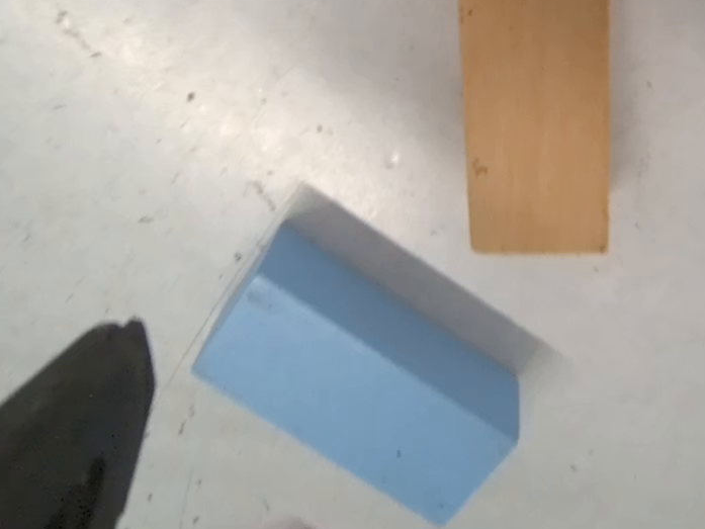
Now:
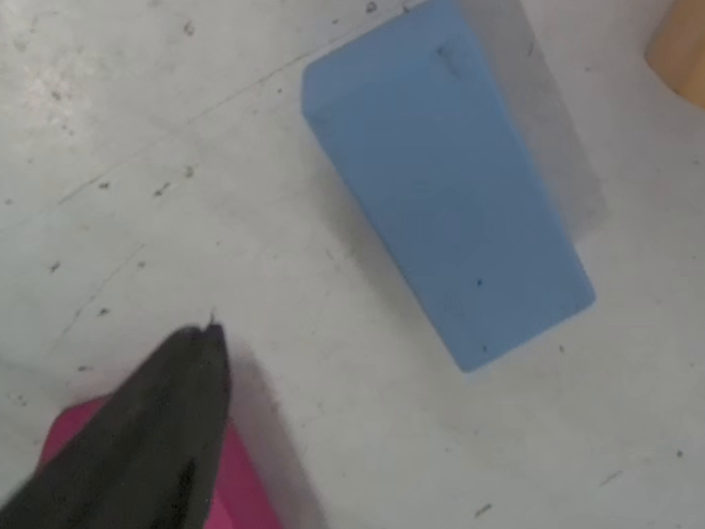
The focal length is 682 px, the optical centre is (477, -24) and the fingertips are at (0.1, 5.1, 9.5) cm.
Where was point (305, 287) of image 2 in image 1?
[319, 470]
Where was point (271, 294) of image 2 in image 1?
[297, 480]
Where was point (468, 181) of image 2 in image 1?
[340, 380]
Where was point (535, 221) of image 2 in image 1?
[415, 396]
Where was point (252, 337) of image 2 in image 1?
[304, 515]
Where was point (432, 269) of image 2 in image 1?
[357, 453]
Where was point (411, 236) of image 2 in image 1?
[323, 433]
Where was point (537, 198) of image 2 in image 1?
[406, 379]
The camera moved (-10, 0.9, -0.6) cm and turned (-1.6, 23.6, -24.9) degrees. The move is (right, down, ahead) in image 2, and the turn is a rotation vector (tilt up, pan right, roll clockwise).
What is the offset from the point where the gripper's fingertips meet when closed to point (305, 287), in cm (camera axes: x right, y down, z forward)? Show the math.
Same point in image 1: (319, 470)
Lens distortion: small
Without the rotation = (319, 470) rotated by (1.6, -23.6, 24.9) degrees = (-285, 369)
Shift in x = -285 − 305 = -590 px
Pixels from centre = -285 − 477 = -762 px
Depth = (focal length × move right − pixels from centre × move ahead) / shift = (682 × (-10) − (-762) × (-0.6)) / (-590) = (-6820 − 457.2) / (-590) = -7277.2 / (-590) = 12.3 cm
Right of the camera ≈ -3.1 cm
Down from the camera ≈ 5.2 cm
From the fingertips = (right, down, depth) − fingertips = (-3.1, 5.2, 12.3) − (0.1, 5.1, 9.5) = (-3.2, 0.1, 2.8) cm
If I closed now, would that point be between the fingertips? no
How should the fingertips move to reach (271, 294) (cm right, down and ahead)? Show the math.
Same point in image 1: (297, 480)
Lens distortion: small
Without the rotation = (297, 480) rotated by (1.6, -23.6, 24.9) degrees = (-327, 376)
Shift in x = -327 − 271 = -598 px
Pixels from centre = -327 − 477 = -804 px
Depth = (focal length × move right − pixels from centre × move ahead) / shift = (682 × (-10) − (-804) × (-0.6)) / (-598) = (-6820 − 482.4) / (-598) = -7302.4 / (-598) = 12.2 cm
Right of the camera ≈ -3.7 cm
Down from the camera ≈ 5.3 cm
From the fingertips = (right, down, depth) − fingertips = (-3.7, 5.3, 12.2) − (0.1, 5.1, 9.5) = (-3.8, 0.2, 2.7) cm
If I closed now, would that point be between the fingertips? no
